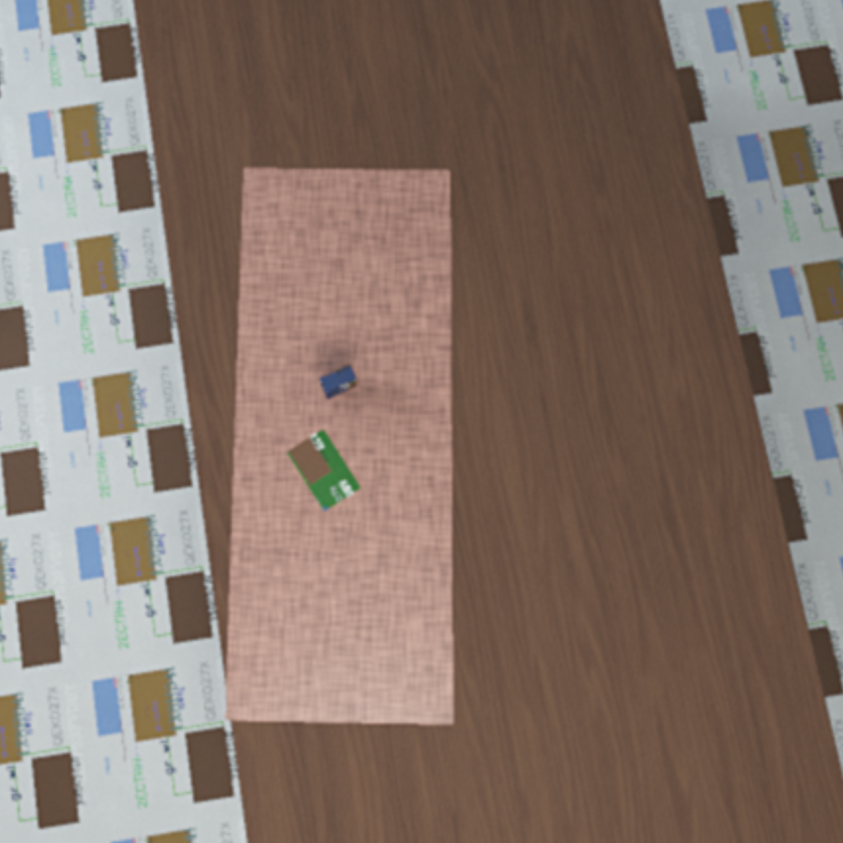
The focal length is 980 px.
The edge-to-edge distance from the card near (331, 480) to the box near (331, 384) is 3.6 centimeters.
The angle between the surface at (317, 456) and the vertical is 90°.
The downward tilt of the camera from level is 82°.
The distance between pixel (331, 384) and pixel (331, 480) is 12.4 centimeters.
